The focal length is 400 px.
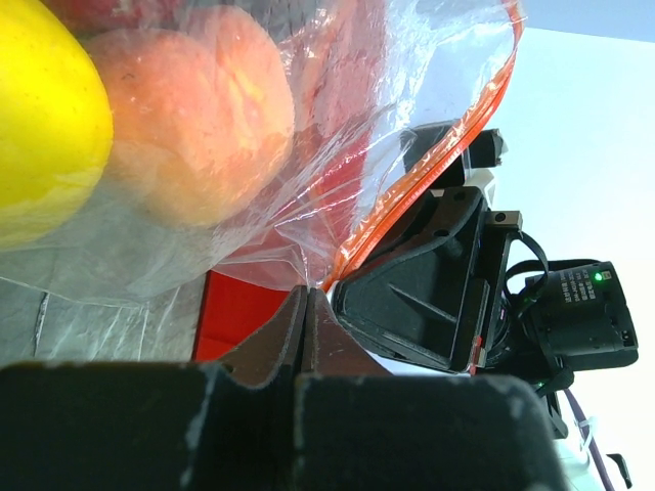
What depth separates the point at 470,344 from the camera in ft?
0.641

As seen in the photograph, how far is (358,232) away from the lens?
16.1cm

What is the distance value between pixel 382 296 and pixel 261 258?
5.6 cm

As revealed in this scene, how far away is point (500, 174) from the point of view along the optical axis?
2.514 feet

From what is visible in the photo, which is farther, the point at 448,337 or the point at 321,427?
the point at 448,337

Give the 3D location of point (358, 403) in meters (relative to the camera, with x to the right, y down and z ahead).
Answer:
(0.003, 0.012, 0.031)

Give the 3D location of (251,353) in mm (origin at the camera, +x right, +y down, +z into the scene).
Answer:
(-16, 22, 84)

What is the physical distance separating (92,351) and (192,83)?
16.4 centimetres

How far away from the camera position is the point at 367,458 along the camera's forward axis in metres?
0.029

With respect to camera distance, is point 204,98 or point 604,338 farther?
point 604,338

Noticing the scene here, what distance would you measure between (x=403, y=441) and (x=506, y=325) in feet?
0.853

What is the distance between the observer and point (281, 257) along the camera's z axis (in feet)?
0.517

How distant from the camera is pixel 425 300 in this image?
0.662 ft

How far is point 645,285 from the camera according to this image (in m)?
0.687

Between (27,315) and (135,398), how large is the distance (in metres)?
0.172

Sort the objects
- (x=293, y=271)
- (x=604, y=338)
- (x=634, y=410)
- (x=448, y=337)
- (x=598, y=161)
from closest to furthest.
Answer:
(x=293, y=271), (x=448, y=337), (x=604, y=338), (x=634, y=410), (x=598, y=161)

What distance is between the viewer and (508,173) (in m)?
0.764

